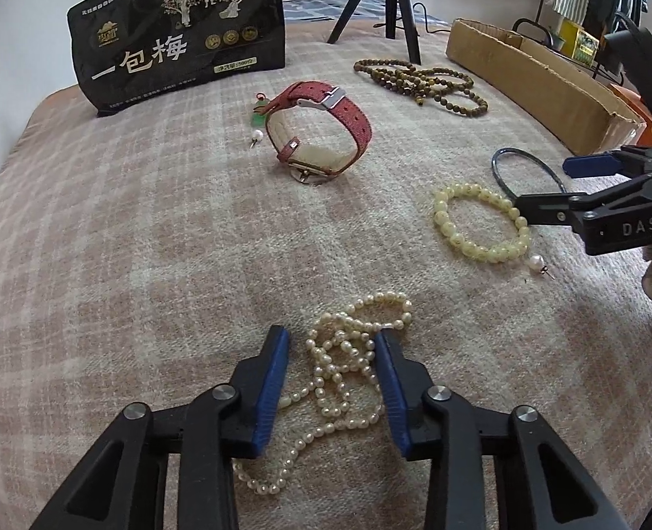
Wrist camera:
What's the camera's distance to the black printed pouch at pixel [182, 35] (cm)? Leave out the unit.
21.7
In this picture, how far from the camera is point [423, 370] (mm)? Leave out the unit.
90
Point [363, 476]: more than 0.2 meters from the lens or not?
No
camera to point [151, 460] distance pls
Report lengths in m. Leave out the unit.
0.053
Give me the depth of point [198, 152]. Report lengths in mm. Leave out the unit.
186
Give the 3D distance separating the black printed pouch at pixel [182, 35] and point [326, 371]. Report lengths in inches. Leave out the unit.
13.1
